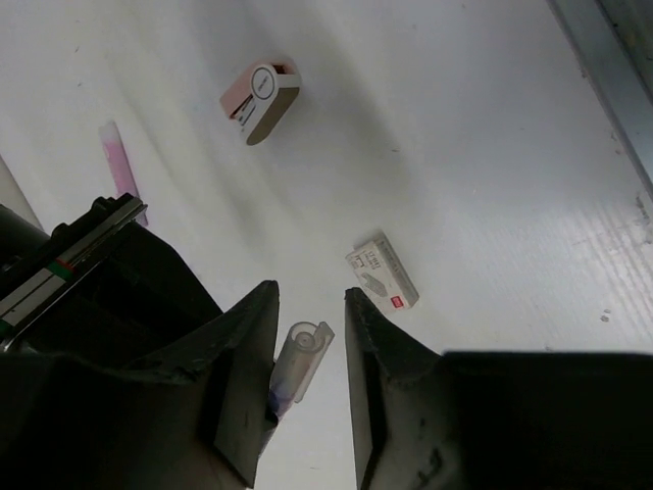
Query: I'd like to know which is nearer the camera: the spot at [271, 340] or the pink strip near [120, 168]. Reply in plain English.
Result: Looks like the spot at [271, 340].
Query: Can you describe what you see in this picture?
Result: Looking past my dark gripper jaws, I see a white surface with a small pink and white stapler, a little printed box, a pink pen-like stick, and a clear-capped marker-like object near the jaws.
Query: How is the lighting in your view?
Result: It's rather dim, with soft shadows on the white surface and very dark gripper parts.
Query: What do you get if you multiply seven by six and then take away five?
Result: Thirty-seven
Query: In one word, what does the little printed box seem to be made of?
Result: Cardboard
